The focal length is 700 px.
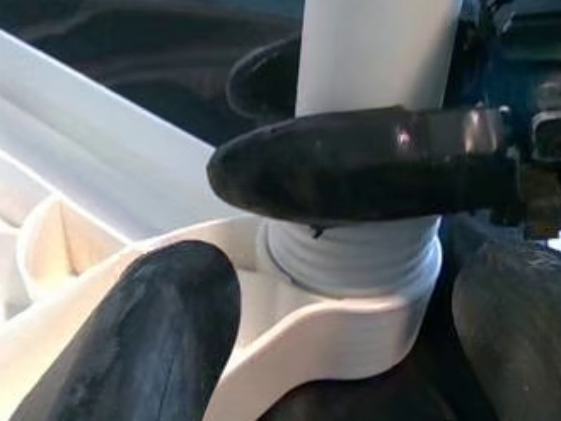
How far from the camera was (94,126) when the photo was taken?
0.245 meters

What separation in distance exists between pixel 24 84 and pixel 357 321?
16.6 centimetres

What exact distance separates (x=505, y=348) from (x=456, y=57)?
105 millimetres

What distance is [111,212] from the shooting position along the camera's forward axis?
0.227 meters

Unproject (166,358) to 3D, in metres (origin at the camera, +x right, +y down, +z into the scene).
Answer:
(-0.011, 0.015, 0.070)

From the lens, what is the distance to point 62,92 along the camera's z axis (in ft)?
0.832

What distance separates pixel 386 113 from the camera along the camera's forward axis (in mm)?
147

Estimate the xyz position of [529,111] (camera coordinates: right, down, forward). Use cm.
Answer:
(5.2, -2.1, 14.4)

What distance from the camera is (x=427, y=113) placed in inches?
5.76

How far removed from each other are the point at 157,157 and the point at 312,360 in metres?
0.085

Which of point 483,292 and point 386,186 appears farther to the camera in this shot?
point 386,186

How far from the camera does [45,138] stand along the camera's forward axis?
260 mm

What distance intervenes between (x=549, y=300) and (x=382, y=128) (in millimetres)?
76

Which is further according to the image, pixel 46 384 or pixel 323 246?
pixel 323 246

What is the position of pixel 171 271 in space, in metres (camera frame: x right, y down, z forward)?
(-0.013, 0.007, 0.084)

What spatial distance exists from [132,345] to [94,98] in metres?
0.186

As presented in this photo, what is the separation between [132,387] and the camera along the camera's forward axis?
64 mm

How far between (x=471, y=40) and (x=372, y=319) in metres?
0.074

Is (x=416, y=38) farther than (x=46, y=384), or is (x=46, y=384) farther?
(x=416, y=38)

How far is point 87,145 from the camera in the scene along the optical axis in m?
0.250

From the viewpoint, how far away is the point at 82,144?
25.2 centimetres
